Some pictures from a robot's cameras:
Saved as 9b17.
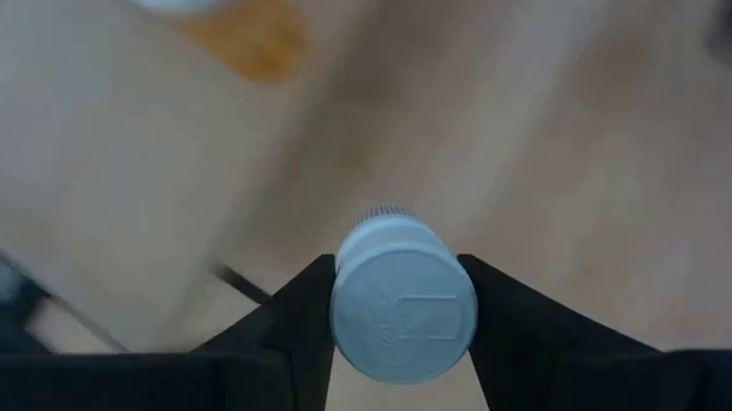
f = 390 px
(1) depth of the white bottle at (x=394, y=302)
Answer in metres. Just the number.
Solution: 0.083
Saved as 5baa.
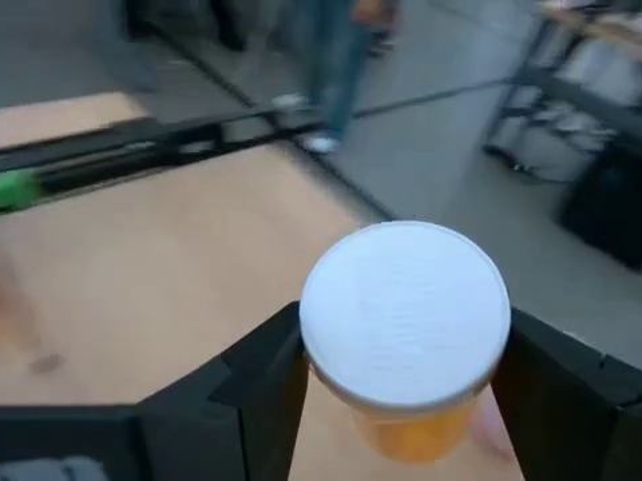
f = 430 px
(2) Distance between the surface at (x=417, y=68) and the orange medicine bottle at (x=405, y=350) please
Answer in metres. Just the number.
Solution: 3.609
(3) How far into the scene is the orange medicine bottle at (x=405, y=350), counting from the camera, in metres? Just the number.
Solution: 0.085
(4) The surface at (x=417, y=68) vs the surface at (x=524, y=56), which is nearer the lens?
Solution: surface at (x=524, y=56)
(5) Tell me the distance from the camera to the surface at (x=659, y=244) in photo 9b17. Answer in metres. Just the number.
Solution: 0.260
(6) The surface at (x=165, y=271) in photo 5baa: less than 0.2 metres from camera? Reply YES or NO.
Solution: NO.
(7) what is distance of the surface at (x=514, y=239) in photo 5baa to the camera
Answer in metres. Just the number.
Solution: 1.987
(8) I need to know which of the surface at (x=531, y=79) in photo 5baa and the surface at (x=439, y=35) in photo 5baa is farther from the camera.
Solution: surface at (x=439, y=35) in photo 5baa
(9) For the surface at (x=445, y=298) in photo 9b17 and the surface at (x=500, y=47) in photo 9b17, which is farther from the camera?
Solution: surface at (x=500, y=47) in photo 9b17
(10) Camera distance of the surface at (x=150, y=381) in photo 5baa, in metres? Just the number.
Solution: 0.199
